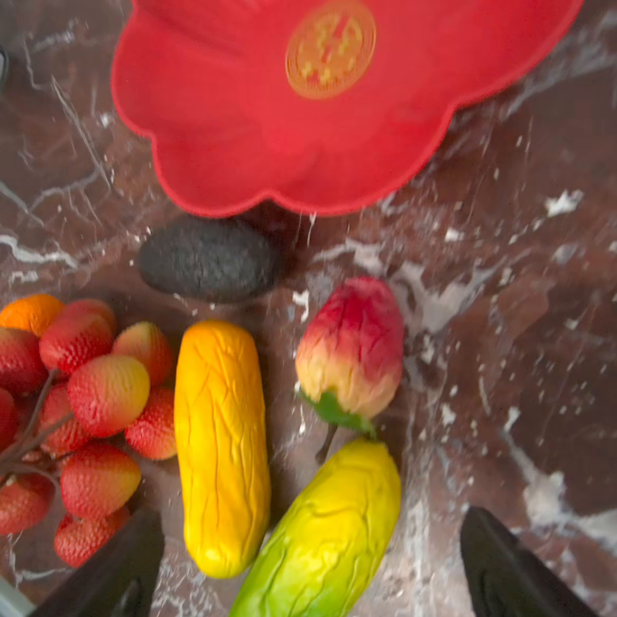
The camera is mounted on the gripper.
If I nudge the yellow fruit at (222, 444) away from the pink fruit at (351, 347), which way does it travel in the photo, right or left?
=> Left.
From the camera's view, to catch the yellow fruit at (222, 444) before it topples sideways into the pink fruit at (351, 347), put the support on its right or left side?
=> Right.
